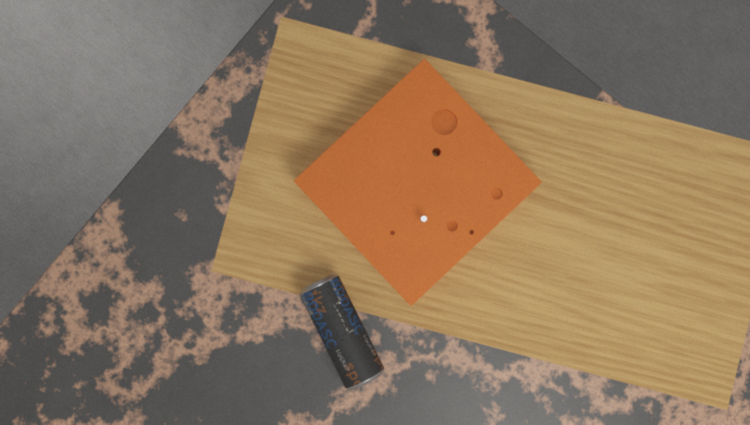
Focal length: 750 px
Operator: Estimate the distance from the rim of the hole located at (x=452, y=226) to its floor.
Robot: 0.7 cm
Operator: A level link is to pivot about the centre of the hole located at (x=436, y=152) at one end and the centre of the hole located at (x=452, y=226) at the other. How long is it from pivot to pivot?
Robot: 9.0 cm
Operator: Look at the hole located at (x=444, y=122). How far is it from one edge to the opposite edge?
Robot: 3.1 cm
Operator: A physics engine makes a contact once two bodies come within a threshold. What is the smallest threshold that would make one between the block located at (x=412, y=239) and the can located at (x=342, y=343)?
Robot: 3.9 cm
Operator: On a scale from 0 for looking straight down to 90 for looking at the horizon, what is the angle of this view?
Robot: 2 deg
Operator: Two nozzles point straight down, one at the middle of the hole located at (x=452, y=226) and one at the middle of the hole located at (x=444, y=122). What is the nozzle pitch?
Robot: 12.5 cm
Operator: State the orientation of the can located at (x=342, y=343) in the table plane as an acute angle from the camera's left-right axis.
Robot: 64 deg
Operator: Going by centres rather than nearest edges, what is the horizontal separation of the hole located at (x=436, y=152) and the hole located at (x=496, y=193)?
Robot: 8.7 cm
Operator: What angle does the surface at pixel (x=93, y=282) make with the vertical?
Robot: 90 deg
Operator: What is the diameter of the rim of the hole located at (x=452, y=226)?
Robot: 1.3 cm
